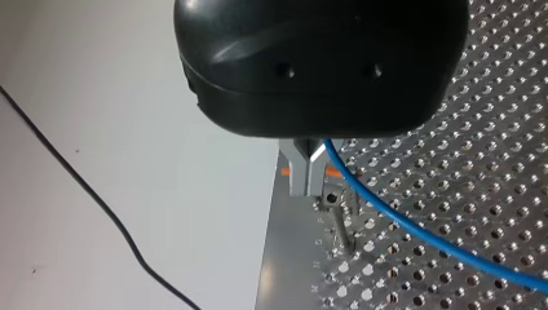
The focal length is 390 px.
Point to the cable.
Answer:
(414, 226)

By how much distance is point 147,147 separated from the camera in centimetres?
43.7

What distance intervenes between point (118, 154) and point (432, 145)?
0.33m

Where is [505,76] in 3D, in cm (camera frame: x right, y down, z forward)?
(21.5, -8.5, 37.2)

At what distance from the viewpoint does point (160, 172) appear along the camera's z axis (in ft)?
1.37

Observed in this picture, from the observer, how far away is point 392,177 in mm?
356

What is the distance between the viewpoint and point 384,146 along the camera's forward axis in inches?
14.57

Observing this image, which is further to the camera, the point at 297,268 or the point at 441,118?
the point at 441,118

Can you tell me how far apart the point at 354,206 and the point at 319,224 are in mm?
35

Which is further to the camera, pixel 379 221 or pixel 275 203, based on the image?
pixel 275 203

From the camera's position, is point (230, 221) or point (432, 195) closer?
point (432, 195)

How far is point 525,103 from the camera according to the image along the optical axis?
35.7 cm

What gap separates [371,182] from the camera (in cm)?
36.3

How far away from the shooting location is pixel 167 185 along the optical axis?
41.0 centimetres

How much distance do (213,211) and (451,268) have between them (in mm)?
217

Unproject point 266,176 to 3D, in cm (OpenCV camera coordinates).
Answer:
(-1.1, 0.9, 38.8)

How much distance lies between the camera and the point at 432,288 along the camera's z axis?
0.32m

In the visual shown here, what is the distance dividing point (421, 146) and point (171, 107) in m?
0.28

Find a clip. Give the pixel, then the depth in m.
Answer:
(336, 216), 0.257 m
